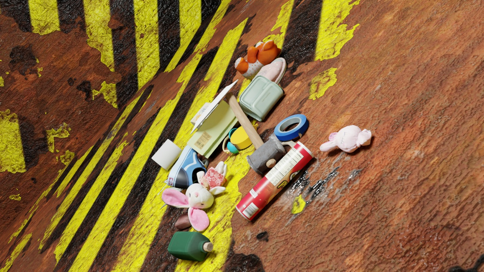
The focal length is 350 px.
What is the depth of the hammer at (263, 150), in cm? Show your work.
Opposite edges: (225, 97), (284, 155)
Actual size across the line of sight ≈ 23.6 cm
Size in the image = √((284 - 225)² + (155 - 97)²) = 83 px
Distance = focal length × actual size / size in the image = 350 × 23.6 / 83 = 99.5 cm
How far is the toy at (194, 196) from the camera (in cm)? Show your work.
Opposite edges: (162, 200), (226, 165)
Actual size across the line of sight ≈ 20.4 cm
Size in the image = √((226 - 162)² + (200 - 165)²) = 73 px
Distance = focal length × actual size / size in the image = 350 × 20.4 / 73 = 97.8 cm
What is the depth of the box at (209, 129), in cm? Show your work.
Opposite edges: (231, 108), (196, 151)
Actual size across the line of sight ≈ 18.0 cm
Size in the image = √((231 - 196)² + (151 - 108)²) = 55 px
Distance = focal length × actual size / size in the image = 350 × 18.0 / 55 = 114.5 cm
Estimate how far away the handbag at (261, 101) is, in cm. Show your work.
Opposite edges: (273, 82), (247, 114)
Actual size across the line of sight ≈ 13.3 cm
Size in the image = √((273 - 247)² + (114 - 82)²) = 41 px
Distance = focal length × actual size / size in the image = 350 × 13.3 / 41 = 113.5 cm
